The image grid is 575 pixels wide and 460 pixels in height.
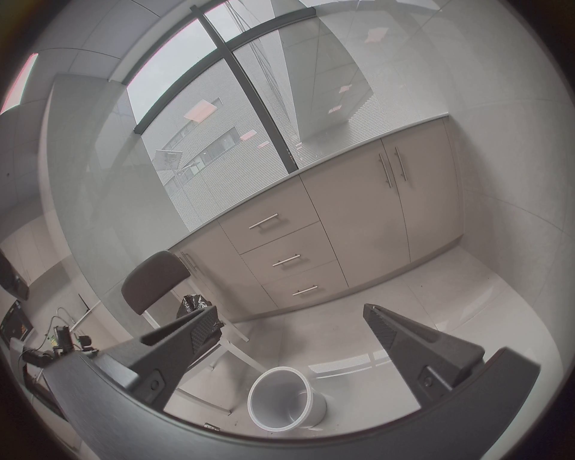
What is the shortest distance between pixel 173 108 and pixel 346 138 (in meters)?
1.570

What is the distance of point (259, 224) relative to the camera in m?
0.713

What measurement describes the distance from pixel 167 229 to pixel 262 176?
99.1 centimetres

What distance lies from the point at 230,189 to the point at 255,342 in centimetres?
115.7

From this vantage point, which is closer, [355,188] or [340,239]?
[355,188]

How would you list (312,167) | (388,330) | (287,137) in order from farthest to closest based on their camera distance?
1. (287,137)
2. (312,167)
3. (388,330)

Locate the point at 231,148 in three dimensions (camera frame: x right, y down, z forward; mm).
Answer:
(-436, -637, 1093)

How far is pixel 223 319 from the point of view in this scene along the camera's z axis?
0.835 metres

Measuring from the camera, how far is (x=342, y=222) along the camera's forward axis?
2.188 ft

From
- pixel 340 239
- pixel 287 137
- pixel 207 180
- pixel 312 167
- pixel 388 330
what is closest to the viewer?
pixel 388 330

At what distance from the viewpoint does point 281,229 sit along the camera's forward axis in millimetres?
711

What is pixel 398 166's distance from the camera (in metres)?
0.542

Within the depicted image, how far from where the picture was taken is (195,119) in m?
1.042

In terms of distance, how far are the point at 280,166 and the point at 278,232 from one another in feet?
2.023

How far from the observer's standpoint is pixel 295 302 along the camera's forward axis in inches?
35.06

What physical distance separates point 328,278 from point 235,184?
0.979 metres

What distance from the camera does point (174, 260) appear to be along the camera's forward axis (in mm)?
693

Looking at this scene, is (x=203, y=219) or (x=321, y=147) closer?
(x=321, y=147)

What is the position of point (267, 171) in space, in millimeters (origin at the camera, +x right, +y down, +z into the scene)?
(-143, -441, 1124)

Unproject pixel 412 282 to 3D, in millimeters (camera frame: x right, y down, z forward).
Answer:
(720, 300, 712)

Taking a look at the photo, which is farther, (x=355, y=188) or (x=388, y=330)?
(x=355, y=188)

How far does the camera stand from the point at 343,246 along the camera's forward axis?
2.339 ft

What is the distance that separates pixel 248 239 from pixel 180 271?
0.413 meters
